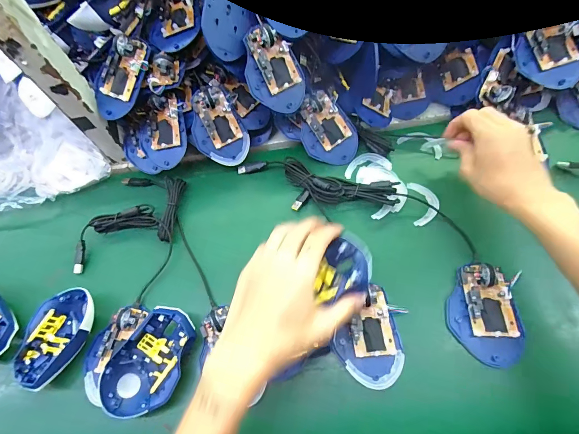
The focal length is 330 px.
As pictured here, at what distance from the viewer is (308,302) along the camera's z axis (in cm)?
28.1

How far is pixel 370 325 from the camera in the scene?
38.4 centimetres

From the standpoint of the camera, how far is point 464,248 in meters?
0.421

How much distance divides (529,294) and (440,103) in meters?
0.280

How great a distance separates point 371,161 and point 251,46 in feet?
0.736

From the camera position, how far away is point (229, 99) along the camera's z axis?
463mm

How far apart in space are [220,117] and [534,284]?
0.446 m

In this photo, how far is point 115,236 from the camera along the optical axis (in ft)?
1.539

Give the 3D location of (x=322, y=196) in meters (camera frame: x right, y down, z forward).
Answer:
(0.044, -0.028, 0.446)

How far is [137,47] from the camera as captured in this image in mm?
408

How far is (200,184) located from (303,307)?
0.286 m

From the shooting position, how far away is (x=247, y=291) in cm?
29.0

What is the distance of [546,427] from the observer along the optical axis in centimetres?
35.8

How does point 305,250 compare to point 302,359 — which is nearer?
point 305,250

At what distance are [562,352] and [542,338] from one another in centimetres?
1.9

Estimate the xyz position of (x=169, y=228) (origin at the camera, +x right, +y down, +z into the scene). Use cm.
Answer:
(-16.6, 1.5, 44.4)

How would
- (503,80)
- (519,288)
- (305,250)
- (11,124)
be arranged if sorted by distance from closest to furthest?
(305,250)
(519,288)
(503,80)
(11,124)

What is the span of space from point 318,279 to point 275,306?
7.6 cm

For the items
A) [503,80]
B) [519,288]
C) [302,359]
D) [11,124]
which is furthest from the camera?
[11,124]

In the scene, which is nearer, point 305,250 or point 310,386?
point 305,250

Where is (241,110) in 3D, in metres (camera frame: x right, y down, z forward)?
(-0.071, -0.157, 0.482)

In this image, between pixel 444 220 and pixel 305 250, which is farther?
pixel 444 220

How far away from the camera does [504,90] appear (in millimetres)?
440
